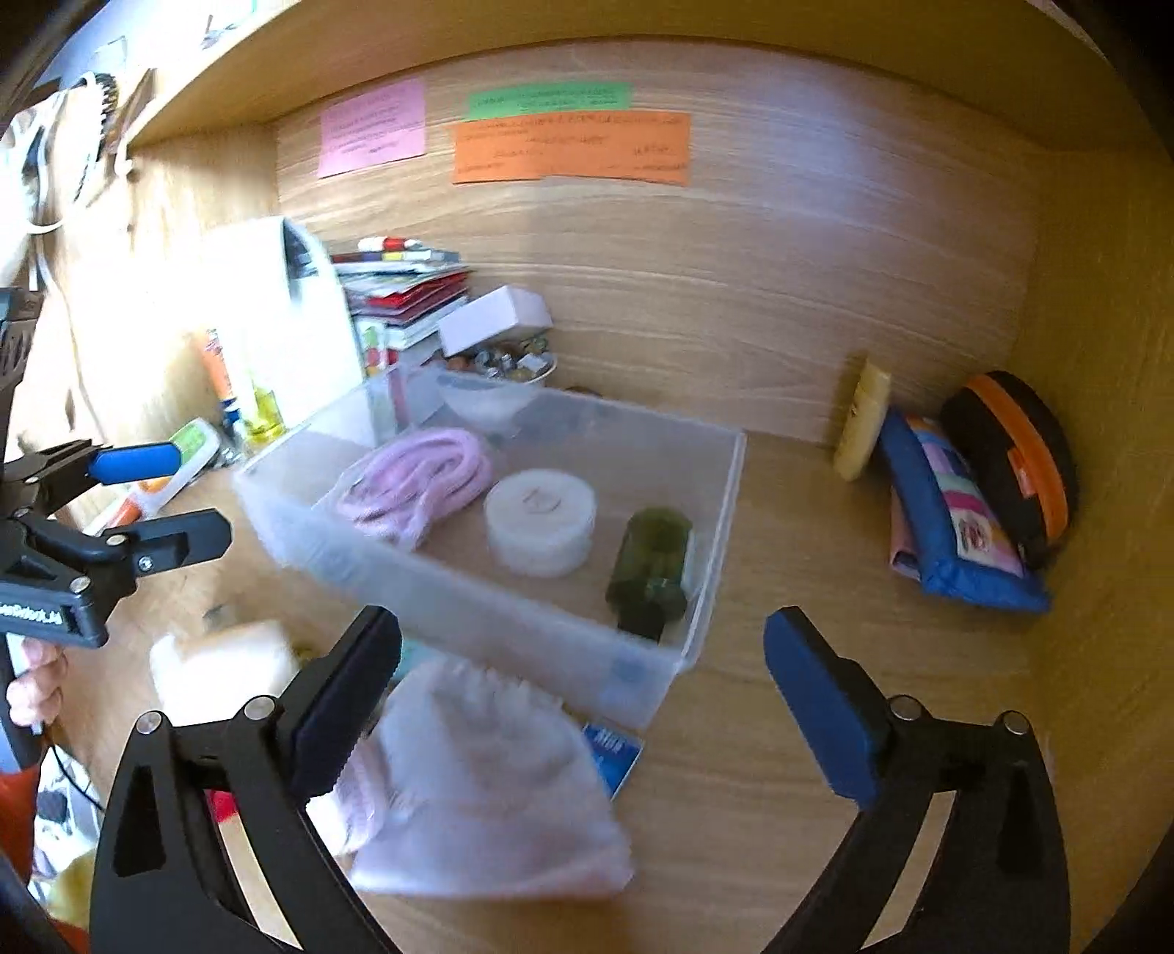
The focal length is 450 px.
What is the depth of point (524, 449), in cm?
31.6
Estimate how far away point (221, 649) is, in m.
0.139
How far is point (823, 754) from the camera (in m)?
0.067
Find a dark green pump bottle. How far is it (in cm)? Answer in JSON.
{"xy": [646, 594], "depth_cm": 21.0}
